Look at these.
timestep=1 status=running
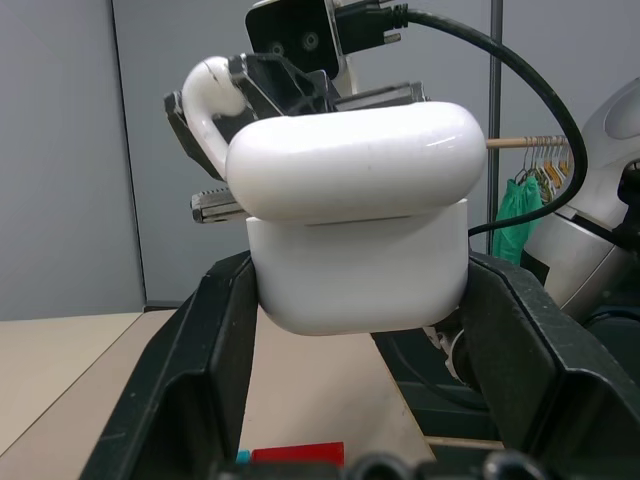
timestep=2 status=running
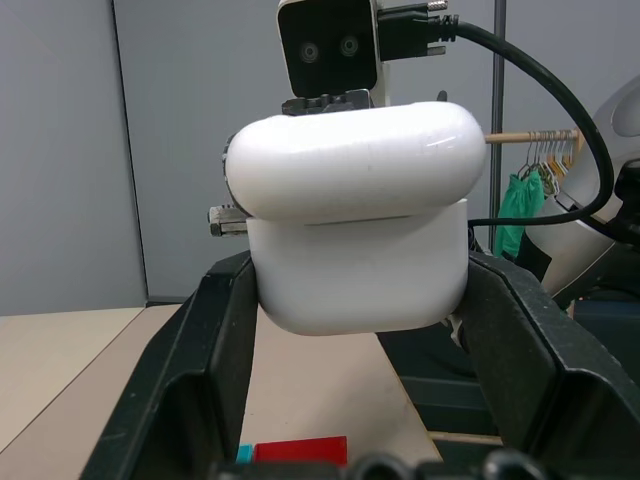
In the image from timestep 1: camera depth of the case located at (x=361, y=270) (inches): 3.4
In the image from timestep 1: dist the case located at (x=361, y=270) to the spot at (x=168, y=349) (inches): 1.7
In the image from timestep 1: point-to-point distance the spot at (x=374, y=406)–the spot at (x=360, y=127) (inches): 14.6
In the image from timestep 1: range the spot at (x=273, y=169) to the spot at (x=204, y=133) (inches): 1.4
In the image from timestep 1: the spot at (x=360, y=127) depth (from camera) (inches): 2.8
